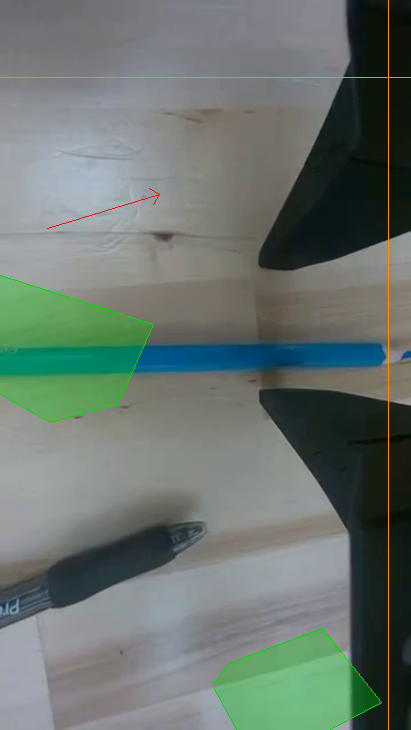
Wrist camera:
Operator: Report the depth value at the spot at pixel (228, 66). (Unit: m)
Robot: 0.087
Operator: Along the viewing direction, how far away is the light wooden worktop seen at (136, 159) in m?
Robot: 0.085
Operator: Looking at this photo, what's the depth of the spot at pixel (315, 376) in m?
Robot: 0.100
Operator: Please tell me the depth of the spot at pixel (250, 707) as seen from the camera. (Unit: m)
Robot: 0.106
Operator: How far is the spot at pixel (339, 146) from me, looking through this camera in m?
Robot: 0.060
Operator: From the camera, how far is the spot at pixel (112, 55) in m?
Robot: 0.082
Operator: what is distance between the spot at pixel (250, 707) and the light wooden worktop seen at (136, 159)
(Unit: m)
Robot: 0.151
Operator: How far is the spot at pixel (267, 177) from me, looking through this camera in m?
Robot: 0.091
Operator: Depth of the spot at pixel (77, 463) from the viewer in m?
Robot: 0.089
